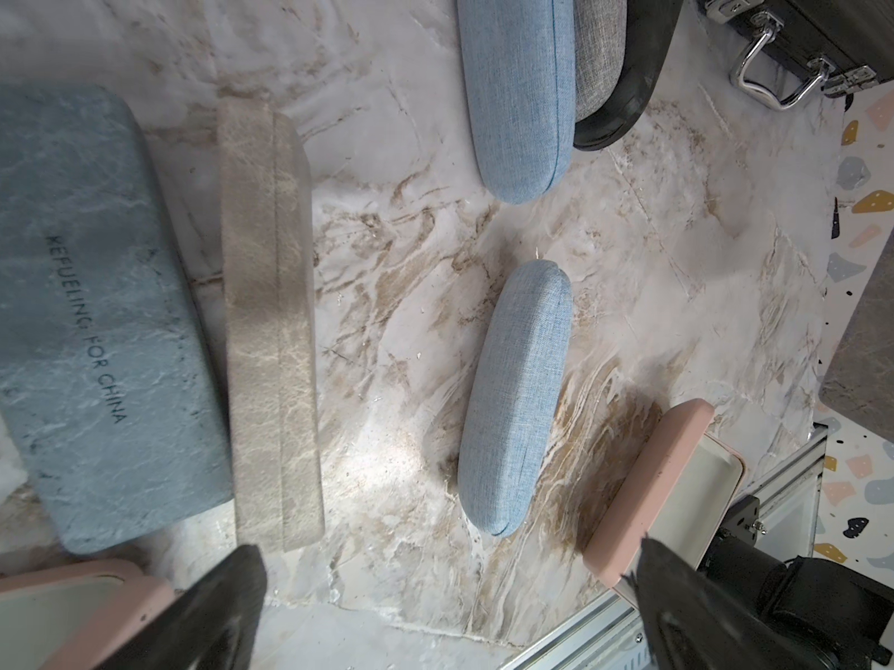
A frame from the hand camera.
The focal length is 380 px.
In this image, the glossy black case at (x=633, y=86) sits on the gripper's right.
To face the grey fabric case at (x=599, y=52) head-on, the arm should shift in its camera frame up.
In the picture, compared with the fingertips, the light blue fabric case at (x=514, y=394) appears higher.
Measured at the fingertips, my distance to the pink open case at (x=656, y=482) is 26cm.
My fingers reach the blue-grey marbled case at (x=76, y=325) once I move 14cm to the left, 3cm up and 6cm forward.
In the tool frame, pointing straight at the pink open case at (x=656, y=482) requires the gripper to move down.
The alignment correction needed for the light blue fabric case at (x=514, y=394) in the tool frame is 4cm to the right and 3cm down.
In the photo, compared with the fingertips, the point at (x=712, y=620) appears lower.
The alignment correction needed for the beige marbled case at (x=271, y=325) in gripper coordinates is 6cm to the left and 3cm up.
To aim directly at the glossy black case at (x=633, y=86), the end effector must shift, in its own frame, up.
